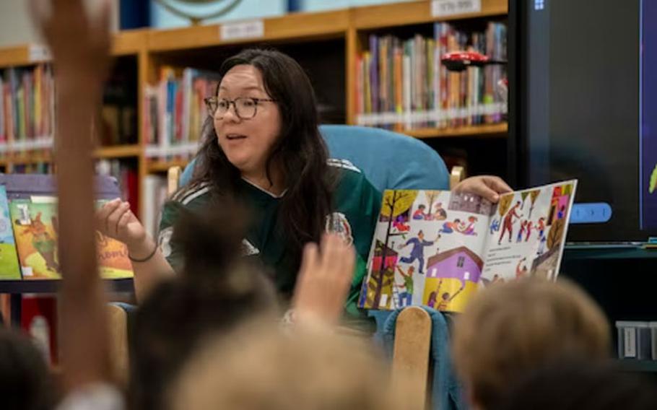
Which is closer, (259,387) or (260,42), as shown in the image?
(259,387)

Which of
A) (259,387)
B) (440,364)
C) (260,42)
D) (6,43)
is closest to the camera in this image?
(259,387)

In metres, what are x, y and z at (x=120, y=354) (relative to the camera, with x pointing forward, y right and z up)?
(4.56, -0.44, -0.31)

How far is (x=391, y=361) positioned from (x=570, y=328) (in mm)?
2204

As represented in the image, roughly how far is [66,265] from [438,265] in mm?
3100

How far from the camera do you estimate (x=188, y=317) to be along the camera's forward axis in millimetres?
1850

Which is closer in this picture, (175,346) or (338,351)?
(338,351)

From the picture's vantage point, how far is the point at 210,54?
915 centimetres

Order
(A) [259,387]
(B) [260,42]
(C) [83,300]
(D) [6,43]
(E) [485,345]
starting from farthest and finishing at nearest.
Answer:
(D) [6,43] > (B) [260,42] > (E) [485,345] > (C) [83,300] > (A) [259,387]

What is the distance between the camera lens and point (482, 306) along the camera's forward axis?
225 centimetres

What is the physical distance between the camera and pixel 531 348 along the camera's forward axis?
7.07 feet

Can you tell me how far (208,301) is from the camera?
6.11 feet

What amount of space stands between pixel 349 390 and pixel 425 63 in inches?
259

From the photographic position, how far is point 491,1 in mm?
7509

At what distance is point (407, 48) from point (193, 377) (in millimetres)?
6562

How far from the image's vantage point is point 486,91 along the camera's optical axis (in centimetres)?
770

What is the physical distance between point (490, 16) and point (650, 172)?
2.96 m

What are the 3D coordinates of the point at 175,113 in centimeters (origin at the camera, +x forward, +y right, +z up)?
(897, -63, 38)

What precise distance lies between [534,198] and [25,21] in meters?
6.88

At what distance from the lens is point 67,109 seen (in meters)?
1.69

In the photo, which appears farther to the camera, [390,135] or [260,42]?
[260,42]

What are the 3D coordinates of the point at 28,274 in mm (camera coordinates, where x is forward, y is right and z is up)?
(5345, -738, -171)

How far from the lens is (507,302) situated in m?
2.24
